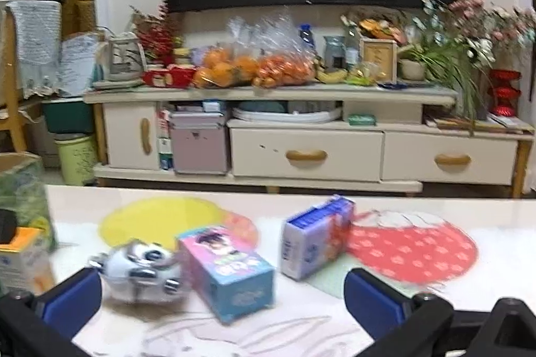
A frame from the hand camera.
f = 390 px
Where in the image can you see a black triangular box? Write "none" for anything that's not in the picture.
none
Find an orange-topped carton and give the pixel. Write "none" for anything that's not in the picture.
22,259
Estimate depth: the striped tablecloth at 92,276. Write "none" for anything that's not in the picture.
none
